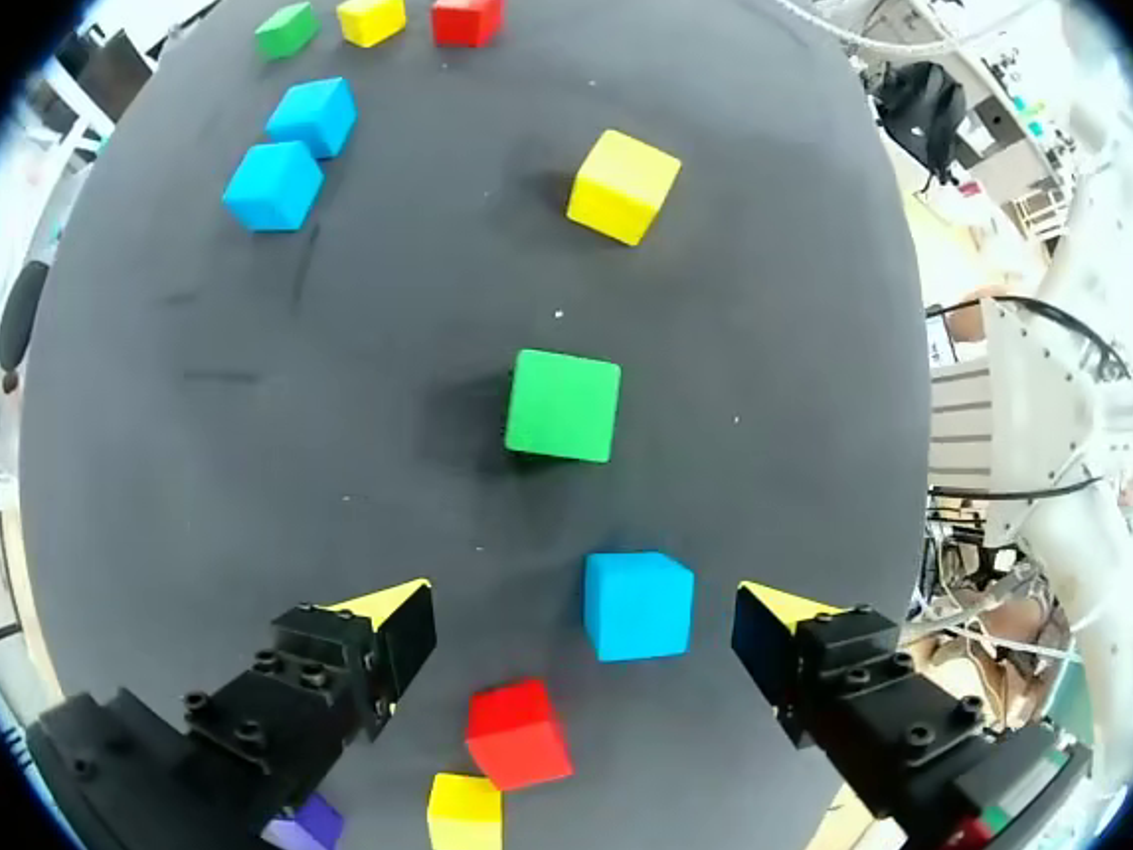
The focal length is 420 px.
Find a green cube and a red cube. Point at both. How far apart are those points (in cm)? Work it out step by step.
Green cube: at (564, 406), depth ~ 11.9 cm
Red cube: at (519, 732), depth ~ 11.2 cm
Gap across the image ~ 10.9 cm
Depth gap = 11.9 - 11.2 = 0.7 cm
Total distance = sqrt(gap across the image**2 + depth gap**2) = sqrt(10.9**2 + 0.7**2) = 10.9 cm
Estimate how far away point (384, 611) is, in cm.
8.1
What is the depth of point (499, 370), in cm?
14.6
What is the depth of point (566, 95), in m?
0.155
